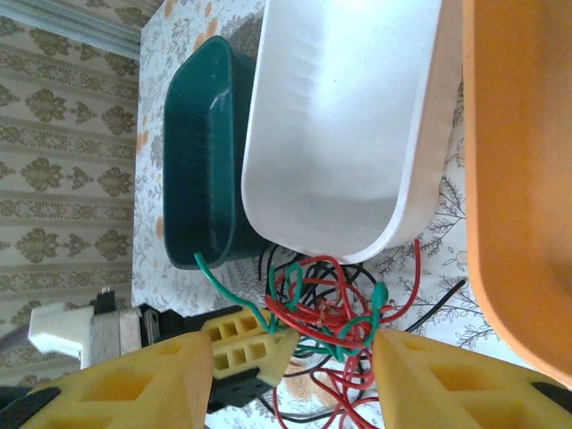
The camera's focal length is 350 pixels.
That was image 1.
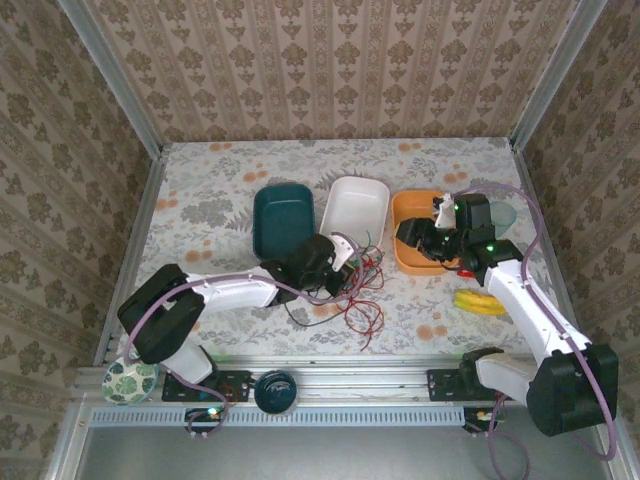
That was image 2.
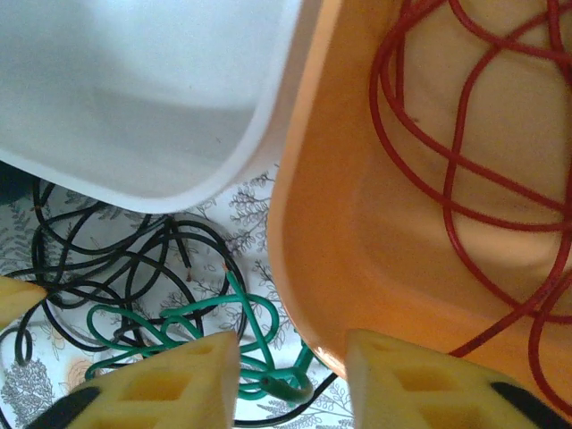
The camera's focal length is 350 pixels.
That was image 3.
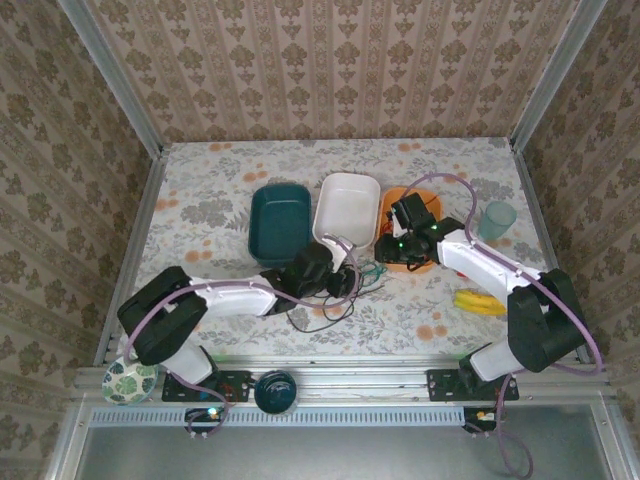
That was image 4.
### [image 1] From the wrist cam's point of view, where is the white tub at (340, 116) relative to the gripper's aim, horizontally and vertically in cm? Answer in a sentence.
Shift 4.7 centimeters right and 1.9 centimeters up.

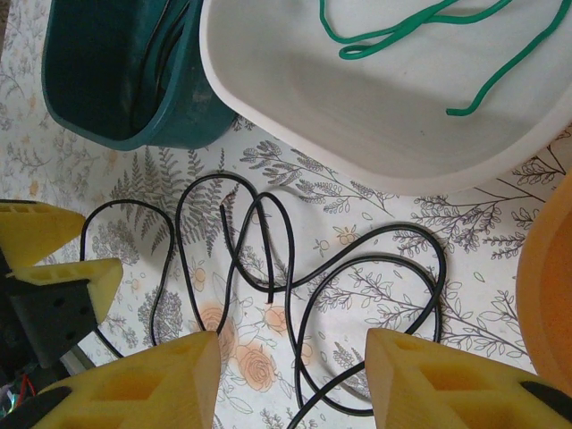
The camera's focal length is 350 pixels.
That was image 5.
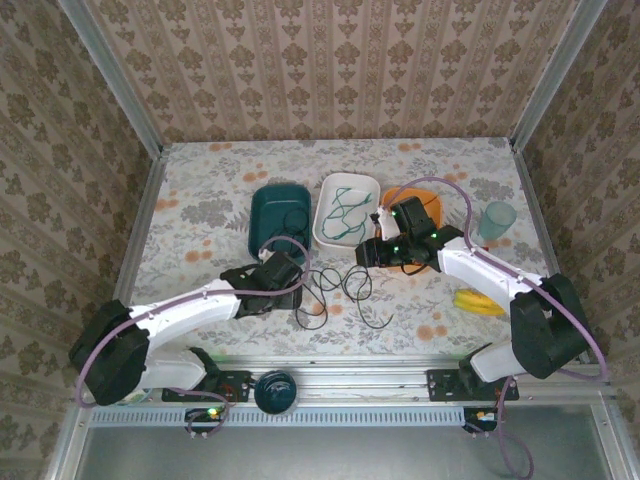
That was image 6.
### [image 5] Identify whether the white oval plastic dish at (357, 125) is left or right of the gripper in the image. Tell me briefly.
Right, I think.

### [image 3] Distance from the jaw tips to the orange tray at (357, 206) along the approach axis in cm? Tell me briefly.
About 7.7 centimeters, forward only.

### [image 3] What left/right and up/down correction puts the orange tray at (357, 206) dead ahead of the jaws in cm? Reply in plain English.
3.1 centimeters right and 0.7 centimeters up to line up with the orange tray at (357, 206).

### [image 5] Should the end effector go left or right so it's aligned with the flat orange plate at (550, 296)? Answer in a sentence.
Pretty sure it's right.

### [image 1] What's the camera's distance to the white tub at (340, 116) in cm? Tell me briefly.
31.1 centimeters or so.

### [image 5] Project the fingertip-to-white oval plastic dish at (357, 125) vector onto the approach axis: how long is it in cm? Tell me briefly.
12.3 centimeters from the fingertips.

